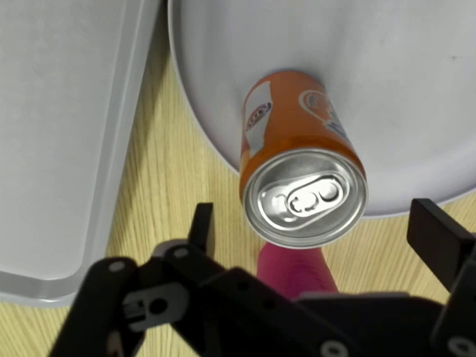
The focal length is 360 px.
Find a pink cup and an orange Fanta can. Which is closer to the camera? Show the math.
Pink cup: at (295, 270), depth ≈ 27.0 cm
Orange Fanta can: at (289, 118), depth ≈ 17.0 cm
Compare the depths: 17.0 < 27.0
Closer: orange Fanta can
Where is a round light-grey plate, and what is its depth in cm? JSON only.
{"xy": [428, 109], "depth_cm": 24.4}
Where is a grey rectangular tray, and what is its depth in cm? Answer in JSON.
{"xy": [17, 124], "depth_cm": 24.8}
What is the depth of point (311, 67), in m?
0.228
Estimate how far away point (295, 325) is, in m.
0.076
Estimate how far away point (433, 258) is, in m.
0.140
